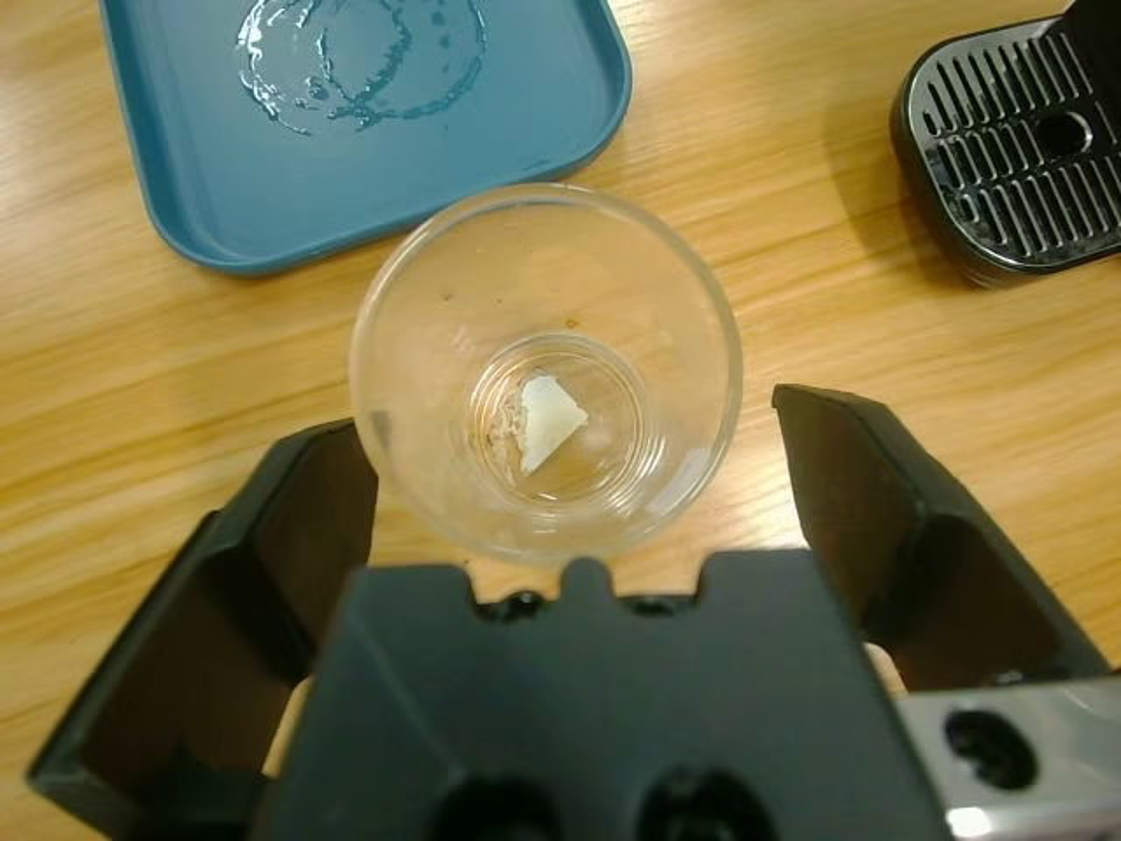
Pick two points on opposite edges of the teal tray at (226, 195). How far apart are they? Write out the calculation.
Physical span ≈ 16.6 cm
Edges: (130, 137), (612, 137)
Span in the image = 612 - 130 = 482 px
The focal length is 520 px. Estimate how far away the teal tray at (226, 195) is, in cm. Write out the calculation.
Depth = focal length × physical span / span in the image = 520 × 16.6 / 482 = 17.9 cm
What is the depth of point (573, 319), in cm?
17.2
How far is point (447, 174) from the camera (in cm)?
18.3
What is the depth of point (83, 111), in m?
0.18
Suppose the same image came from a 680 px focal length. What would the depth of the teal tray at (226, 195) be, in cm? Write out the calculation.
Depth = focal length × physical span / span in the image = 680 × 16.6 / 482 = 23.4 cm
